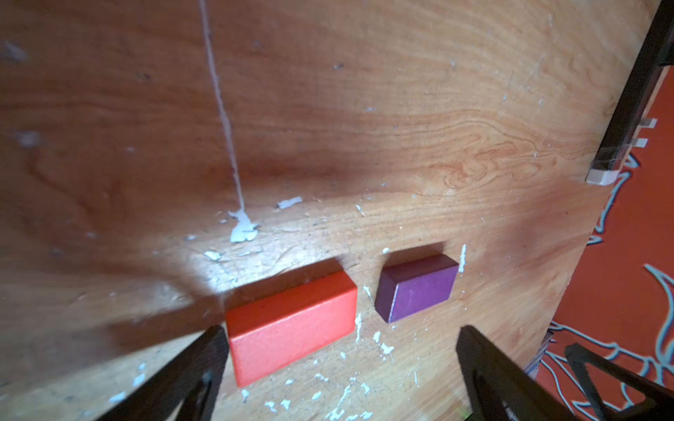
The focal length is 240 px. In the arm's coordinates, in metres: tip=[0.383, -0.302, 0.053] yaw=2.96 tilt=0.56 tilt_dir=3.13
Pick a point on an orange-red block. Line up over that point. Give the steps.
Orange-red block: at (291, 325)
Going straight down, the gripper lands at: (321, 309)
Offset right in the picture ≈ -0.014 m
Offset up in the picture ≈ -0.001 m
Picture right, in the arm's axes = (cos(yaw), sin(yaw)) = (cos(2.96), sin(2.96)) = (-0.984, 0.181)
Picture up, in the arm's axes = (-sin(yaw), cos(yaw)) = (-0.181, -0.984)
Move = offset right × picture right + offset up × picture up = -0.014 × (-0.984, 0.181) + (-0.001) × (-0.181, -0.984) = (0.014, -0.002) m
Target = tip + move = (0.383, -0.302) + (0.014, -0.002) = (0.397, -0.304) m
Length of the move = √(0.014² + (-0.002)²) = 0.014 m
Lined up already (within 0.02 m)? 0.014 < 0.02, so yes
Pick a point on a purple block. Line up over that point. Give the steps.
Purple block: at (417, 288)
Going straight down, the gripper lands at: (321, 309)
Offset right in the picture ≈ 0.066 m
Offset up in the picture ≈ -0.016 m, ignoring height (the point only appears above the landing spot because of the viewpoint)
Picture right, in the arm's axes = (cos(yaw), sin(yaw)) = (cos(2.96), sin(2.96)) = (-0.984, 0.181)
Picture up, in the arm's axes = (-sin(yaw), cos(yaw)) = (-0.181, -0.984)
Move = offset right × picture right + offset up × picture up = 0.066 × (-0.984, 0.181) + (-0.016) × (-0.181, -0.984) = (-0.062, 0.028) m
Target = tip + move = (0.383, -0.302) + (-0.062, 0.028) = (0.321, -0.274) m
Length of the move = √((-0.062)² + 0.028²) = 0.068 m
Lined up already (within 0.02 m)? 0.068 ≥ 0.02, so no
